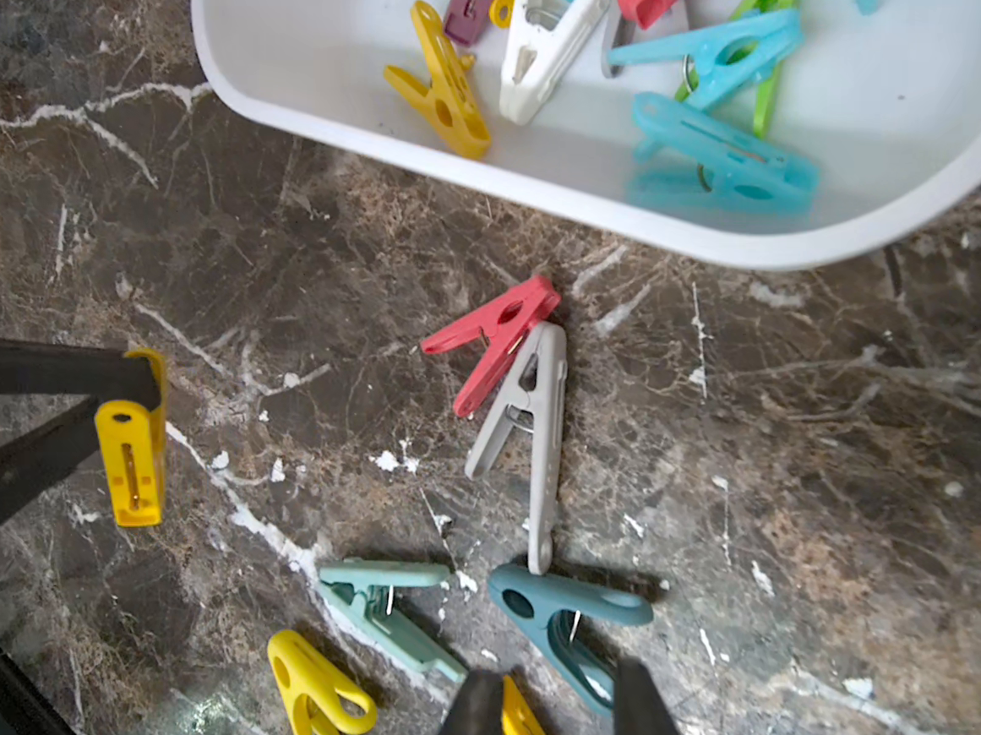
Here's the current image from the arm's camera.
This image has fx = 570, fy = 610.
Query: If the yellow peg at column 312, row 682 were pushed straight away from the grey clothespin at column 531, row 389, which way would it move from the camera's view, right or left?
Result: left
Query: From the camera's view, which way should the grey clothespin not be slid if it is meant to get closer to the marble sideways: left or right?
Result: left
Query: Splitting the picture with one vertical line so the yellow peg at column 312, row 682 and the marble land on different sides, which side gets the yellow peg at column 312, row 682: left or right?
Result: left
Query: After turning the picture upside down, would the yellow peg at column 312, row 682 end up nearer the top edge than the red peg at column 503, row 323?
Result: yes
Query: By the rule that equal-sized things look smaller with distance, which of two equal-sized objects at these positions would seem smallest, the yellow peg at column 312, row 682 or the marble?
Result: the yellow peg
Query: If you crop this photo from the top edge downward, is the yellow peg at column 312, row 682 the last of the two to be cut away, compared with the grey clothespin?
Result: yes
